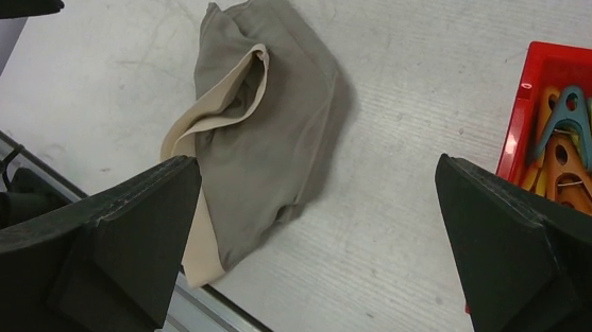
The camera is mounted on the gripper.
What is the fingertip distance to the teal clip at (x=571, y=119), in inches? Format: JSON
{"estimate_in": 7.9}

